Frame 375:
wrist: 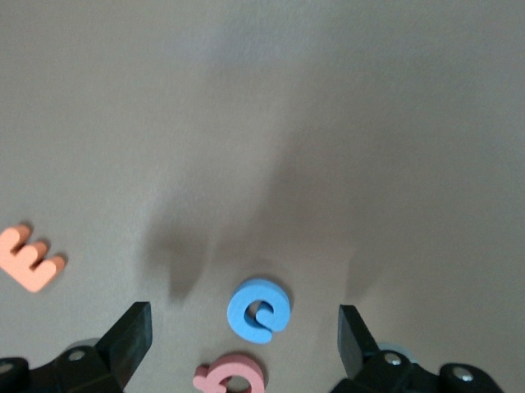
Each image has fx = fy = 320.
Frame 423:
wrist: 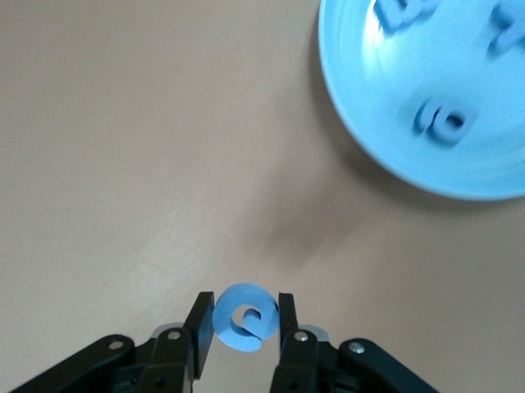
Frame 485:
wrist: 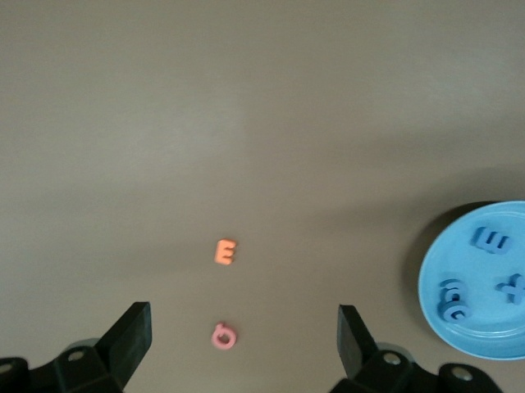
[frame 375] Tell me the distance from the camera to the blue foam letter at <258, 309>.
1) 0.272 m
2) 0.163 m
2
